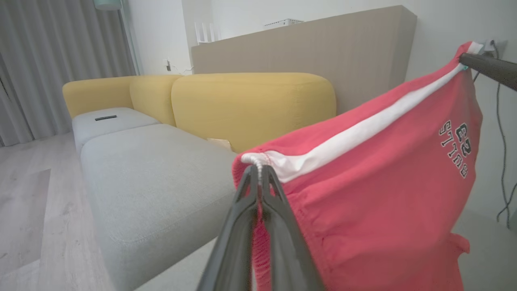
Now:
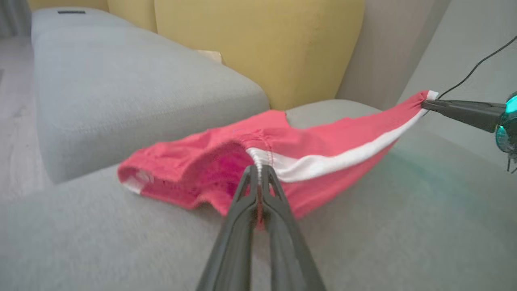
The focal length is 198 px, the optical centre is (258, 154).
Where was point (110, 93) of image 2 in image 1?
[153, 204]
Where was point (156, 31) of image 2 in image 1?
[174, 125]
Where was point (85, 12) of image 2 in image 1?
[117, 116]
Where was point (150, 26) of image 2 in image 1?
[170, 120]
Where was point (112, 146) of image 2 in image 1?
[158, 248]
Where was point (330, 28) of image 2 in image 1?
[310, 118]
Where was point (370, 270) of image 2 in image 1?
out of view
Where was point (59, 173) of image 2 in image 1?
[121, 275]
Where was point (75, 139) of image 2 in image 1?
[133, 248]
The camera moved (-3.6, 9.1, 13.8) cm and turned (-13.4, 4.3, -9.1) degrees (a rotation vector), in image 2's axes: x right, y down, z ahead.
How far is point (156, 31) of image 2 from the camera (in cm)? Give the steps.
Match in image 1: (174, 125)
Lens distortion: small
Without the rotation = (174, 125) rotated by (13.4, -4.3, 9.1) degrees = (159, 57)
Disparity in y = 57 - 31 = 26 px
Pixels from centre = 57 - 154 = -97 px
Depth = (focal length * move down - pixels from centre * move ahead) / disparity = (198 * 9.1 - (-97) * 13.8) / 26 = (1801.8 - (-1338.6)) / 26 = 3140.4 / 26 = 120.8 cm
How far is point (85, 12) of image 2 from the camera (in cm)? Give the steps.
Match in image 1: (117, 116)
Lens distortion: too large to triangulate
Depth: about 128.3 cm
